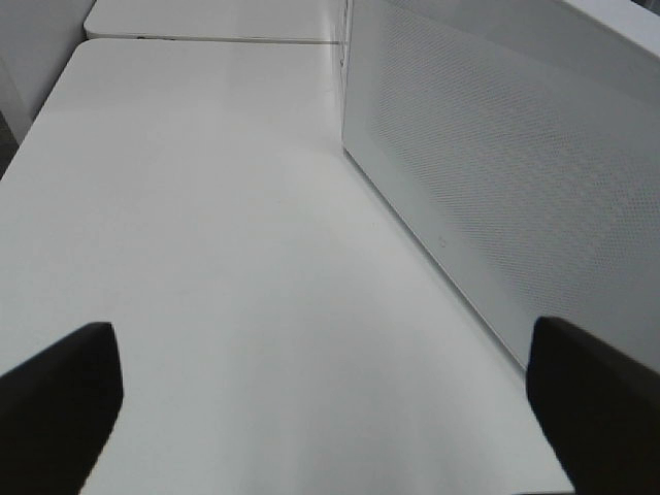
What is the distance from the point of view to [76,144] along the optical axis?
0.547 m

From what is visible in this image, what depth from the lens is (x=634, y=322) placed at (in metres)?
0.278

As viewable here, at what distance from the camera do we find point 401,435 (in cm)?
34.9

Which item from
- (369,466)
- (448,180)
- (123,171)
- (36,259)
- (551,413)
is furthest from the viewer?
(123,171)

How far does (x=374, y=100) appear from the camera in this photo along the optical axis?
459 millimetres

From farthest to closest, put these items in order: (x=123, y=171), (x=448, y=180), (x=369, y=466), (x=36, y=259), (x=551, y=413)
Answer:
(x=123, y=171), (x=36, y=259), (x=448, y=180), (x=369, y=466), (x=551, y=413)

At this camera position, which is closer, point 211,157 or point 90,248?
point 90,248

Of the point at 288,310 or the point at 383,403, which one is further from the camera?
the point at 288,310

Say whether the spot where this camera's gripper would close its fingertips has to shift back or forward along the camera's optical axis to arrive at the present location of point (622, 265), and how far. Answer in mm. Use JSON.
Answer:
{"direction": "forward", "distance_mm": 154}

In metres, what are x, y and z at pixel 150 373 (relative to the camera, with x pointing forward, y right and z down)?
(0.375, -0.130, 0.109)

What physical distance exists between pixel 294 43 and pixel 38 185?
36.8cm

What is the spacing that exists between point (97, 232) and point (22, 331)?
4.16 inches

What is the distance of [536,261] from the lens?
333mm

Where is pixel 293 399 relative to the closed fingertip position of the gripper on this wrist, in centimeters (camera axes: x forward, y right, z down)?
(24.3, -2.5, 9.3)

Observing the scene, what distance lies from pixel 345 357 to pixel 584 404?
0.297m

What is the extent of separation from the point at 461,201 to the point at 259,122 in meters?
0.280

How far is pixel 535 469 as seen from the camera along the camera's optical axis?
1.100 ft

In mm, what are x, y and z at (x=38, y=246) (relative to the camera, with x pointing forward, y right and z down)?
(453, -255, 19)

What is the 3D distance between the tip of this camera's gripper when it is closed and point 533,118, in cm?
23.5

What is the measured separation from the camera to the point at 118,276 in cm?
43.3

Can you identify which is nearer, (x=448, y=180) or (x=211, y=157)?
(x=448, y=180)

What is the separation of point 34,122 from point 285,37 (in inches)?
13.05

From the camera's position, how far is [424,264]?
447 mm

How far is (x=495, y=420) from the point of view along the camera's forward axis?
1.170 ft

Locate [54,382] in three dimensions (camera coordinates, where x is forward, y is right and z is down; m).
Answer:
(0.092, -0.049, 0.028)

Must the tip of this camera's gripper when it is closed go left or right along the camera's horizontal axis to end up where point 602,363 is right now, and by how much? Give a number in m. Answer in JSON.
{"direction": "right", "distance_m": 0.051}

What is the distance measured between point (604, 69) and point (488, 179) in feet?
0.374
